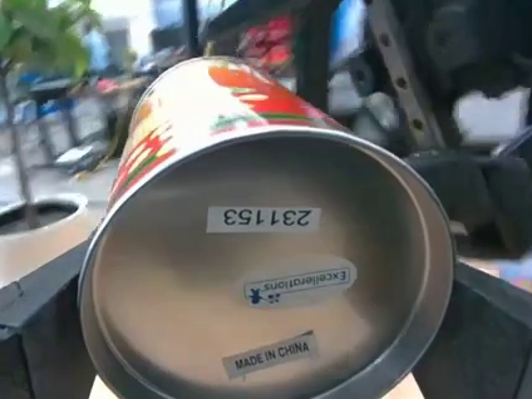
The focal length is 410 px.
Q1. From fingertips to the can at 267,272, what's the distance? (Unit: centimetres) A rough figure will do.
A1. 3

